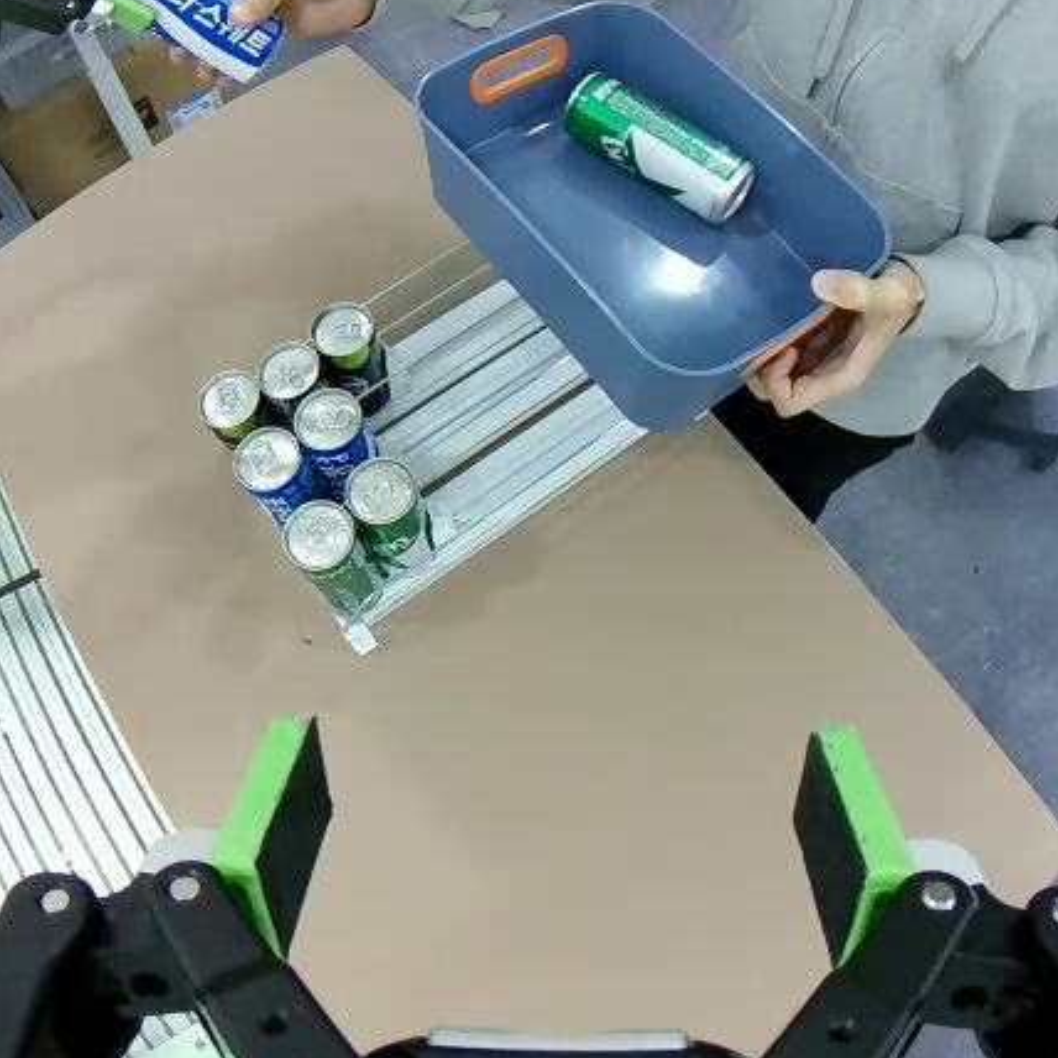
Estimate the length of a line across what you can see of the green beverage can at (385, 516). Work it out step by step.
Actual size: about 4.8 cm
Opposite edges: (360, 528), (421, 500)
Apparent size = sqrt((421 - 360)^2 + (528 - 500)^2) = 67 px
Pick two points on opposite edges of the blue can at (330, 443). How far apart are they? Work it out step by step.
Actual size: about 4.7 cm
Opposite edges: (306, 456), (364, 427)
Apparent size = sqrt((364 - 306)^2 + (456 - 427)^2) = 65 px
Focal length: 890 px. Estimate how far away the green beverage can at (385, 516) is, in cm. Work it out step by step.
Depth = focal length * actual size / apparent size = 890 * 4.8 / 67 = 63.8 cm
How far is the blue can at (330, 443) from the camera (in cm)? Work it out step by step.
Depth = focal length * actual size / apparent size = 890 * 4.7 / 65 = 64.4 cm
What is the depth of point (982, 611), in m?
1.667
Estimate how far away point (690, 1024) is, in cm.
60.8
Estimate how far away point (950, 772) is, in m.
0.681
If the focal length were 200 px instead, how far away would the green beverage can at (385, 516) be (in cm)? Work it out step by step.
Depth = focal length * actual size / apparent size = 200 * 4.8 / 67 = 14.3 cm
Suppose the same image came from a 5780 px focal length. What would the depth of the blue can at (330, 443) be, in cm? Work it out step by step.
Depth = focal length * actual size / apparent size = 5780 * 4.7 / 65 = 417.9 cm
